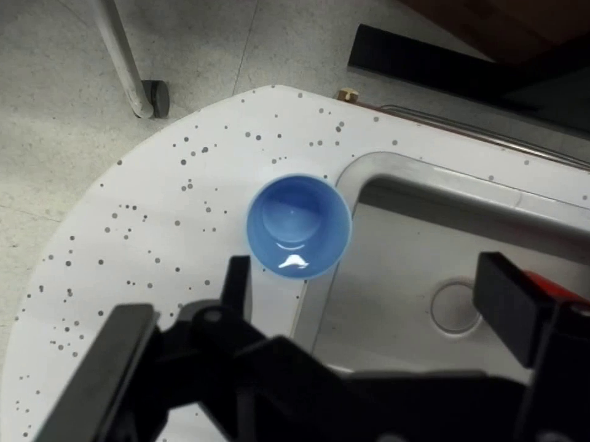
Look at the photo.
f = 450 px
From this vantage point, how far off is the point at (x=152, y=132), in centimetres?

79.3 centimetres.

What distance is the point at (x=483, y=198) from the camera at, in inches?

10.3 inches.

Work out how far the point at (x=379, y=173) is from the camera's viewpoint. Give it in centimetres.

25.8 centimetres.

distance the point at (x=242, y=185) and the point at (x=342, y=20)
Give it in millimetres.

635 millimetres.

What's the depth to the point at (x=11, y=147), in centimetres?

79.7 centimetres.

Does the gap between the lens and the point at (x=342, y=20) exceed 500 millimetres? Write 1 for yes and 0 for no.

1

